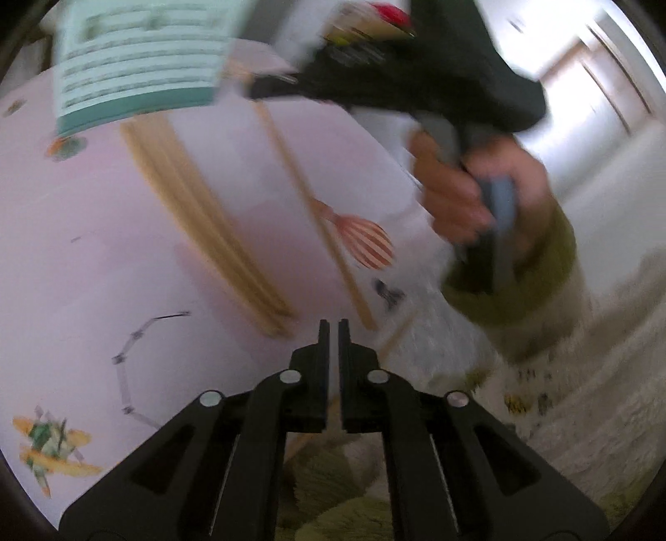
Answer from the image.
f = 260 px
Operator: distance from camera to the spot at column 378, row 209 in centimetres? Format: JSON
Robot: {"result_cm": 27.8}
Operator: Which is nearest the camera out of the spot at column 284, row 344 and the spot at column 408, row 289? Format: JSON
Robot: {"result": "spot at column 284, row 344"}
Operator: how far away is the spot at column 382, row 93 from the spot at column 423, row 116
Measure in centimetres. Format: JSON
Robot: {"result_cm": 2.9}
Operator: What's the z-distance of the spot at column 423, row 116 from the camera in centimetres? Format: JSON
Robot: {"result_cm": 12.0}
